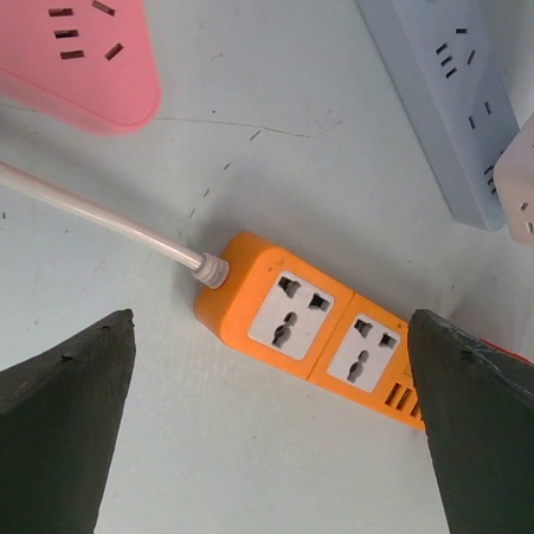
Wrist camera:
forward fingertip travel left to the white power strip at pixel (420, 8): 15 centimetres
the white power strip at pixel (420, 8) left/right of gripper: right
